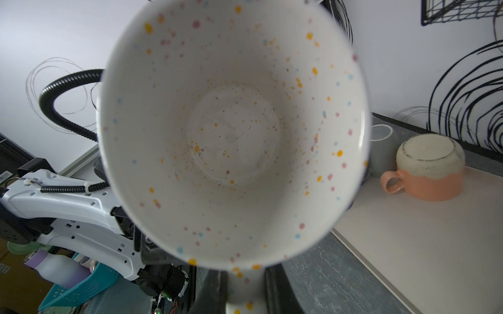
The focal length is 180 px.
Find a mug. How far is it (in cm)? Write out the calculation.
Position in the image: (430, 155)
Edges: (418, 198), (429, 134)
Size in the image = sqrt((429 - 418)**2 + (198 - 134)**2) = 65 px
Physical size ~ 11.7 cm
Depth = focal length * physical size / size in the image = 180 * 11.7 / 65 = 32.4 cm
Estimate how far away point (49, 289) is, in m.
0.719
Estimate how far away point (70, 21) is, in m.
0.455
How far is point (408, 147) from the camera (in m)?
0.336
